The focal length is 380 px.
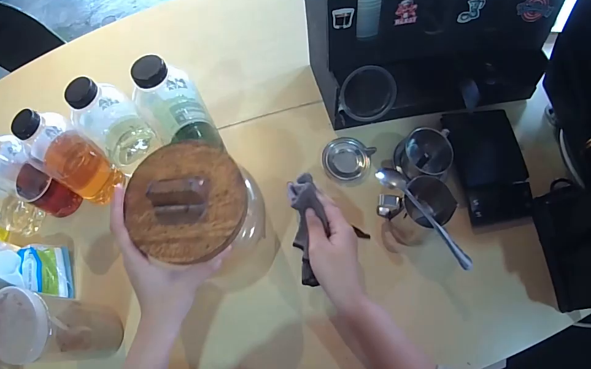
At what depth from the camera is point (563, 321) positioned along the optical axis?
1.603 ft

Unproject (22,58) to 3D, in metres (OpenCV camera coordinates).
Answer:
(-0.745, -0.394, 0.825)

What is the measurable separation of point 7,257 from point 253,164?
0.429 m

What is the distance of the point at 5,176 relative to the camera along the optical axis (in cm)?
46.2

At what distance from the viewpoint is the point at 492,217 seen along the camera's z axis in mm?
548

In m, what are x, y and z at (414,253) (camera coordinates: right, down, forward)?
(0.178, 0.095, 0.529)

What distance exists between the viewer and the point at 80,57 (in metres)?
0.705

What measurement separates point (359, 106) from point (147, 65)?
33.9 cm

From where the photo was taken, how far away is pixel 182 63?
2.232 ft

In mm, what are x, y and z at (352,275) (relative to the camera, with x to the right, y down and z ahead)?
(70, 108, 442)

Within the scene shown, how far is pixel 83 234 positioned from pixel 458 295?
1.995 ft

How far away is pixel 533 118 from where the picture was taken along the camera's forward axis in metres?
0.605

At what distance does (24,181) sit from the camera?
1.660 feet

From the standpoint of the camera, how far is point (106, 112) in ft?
1.624

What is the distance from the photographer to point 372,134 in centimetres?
59.8

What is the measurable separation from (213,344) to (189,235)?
234 millimetres

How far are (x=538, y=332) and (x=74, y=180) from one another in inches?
30.95
